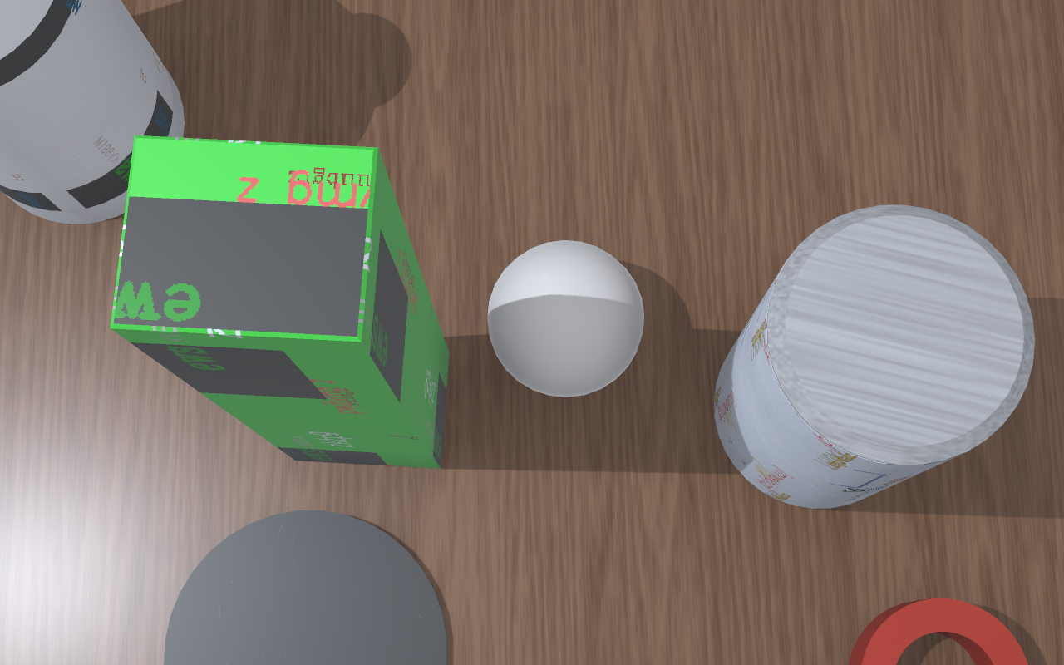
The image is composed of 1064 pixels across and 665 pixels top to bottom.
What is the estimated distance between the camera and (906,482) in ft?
1.490

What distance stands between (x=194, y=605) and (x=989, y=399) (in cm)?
25.4

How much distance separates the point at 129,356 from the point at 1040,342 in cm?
30.4

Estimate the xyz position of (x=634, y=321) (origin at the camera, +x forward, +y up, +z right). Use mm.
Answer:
(428, 3, 32)

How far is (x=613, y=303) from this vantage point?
0.422 meters

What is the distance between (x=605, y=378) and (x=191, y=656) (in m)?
0.158

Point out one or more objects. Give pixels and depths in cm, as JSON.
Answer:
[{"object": "box", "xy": [285, 295], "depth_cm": 26.4}, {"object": "can", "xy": [874, 357], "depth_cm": 33.9}]

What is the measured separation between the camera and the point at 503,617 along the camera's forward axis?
446 millimetres

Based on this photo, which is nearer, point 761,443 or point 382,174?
point 382,174

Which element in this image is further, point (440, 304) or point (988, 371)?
point (440, 304)

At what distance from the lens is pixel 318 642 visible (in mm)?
441

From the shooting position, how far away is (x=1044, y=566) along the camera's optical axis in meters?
0.448

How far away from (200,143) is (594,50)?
24.2cm

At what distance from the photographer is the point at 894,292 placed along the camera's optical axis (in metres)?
0.342

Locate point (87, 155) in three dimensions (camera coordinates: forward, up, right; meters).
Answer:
(0.427, 0.054, -0.136)

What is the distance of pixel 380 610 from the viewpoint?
0.443m

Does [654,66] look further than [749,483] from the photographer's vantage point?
Yes

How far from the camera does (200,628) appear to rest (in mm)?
443
